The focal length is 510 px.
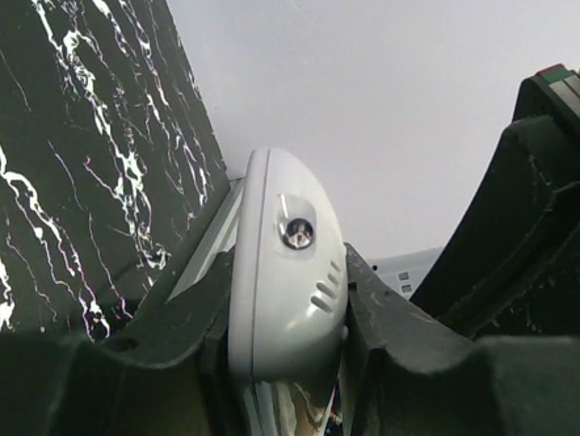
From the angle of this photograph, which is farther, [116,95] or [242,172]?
[242,172]

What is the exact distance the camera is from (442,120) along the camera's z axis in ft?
2.372

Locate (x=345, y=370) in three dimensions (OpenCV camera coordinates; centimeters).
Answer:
(1.1, 3.0, 10.4)

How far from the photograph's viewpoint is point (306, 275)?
83mm

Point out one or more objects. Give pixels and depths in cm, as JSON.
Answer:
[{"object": "remote control", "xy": [289, 273], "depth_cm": 8.2}]

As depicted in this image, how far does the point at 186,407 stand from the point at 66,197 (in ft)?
1.098

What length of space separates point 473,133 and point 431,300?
0.637 meters

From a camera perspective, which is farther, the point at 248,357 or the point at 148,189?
the point at 148,189

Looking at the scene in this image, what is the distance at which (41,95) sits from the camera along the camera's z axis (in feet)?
1.158

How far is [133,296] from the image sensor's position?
41.5cm

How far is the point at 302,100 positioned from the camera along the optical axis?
0.732 m

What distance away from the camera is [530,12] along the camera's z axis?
64.6 centimetres

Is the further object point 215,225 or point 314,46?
point 314,46

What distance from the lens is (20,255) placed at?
30.5cm

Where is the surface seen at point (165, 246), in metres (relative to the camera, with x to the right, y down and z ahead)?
(-0.117, 0.026, 0.489)

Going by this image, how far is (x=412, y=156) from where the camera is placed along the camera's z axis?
75.2 centimetres

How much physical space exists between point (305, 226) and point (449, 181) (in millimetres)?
720

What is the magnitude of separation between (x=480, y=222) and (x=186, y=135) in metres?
0.506
